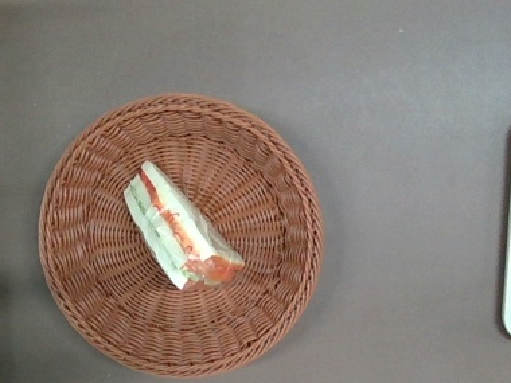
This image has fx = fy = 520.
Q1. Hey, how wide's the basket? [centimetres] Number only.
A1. 29.2

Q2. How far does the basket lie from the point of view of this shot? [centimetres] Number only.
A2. 57.9

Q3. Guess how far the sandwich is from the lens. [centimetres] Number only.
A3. 48.7

